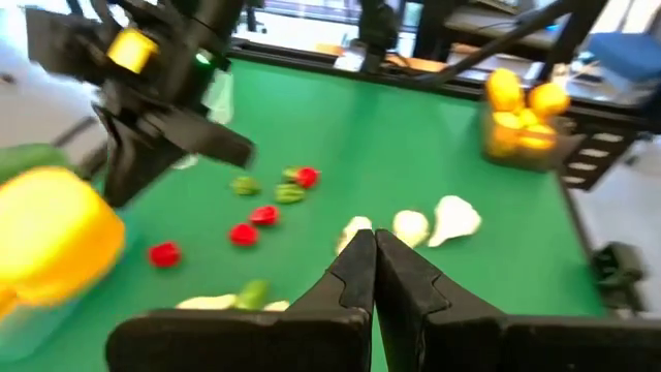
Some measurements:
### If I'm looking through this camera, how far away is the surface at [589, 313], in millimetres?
About 402 mm.

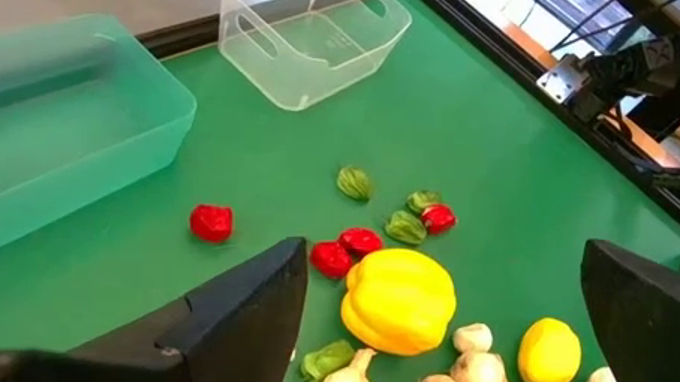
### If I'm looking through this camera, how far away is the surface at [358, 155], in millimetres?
About 519 mm.

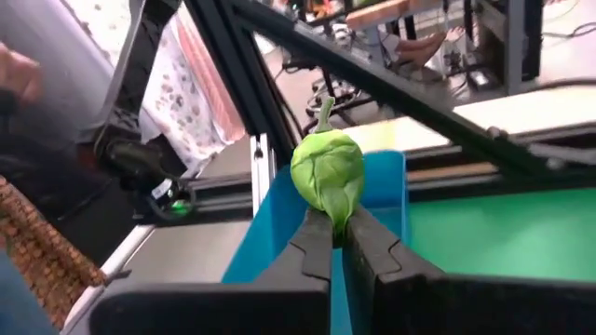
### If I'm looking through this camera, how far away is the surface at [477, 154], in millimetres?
About 254 mm.

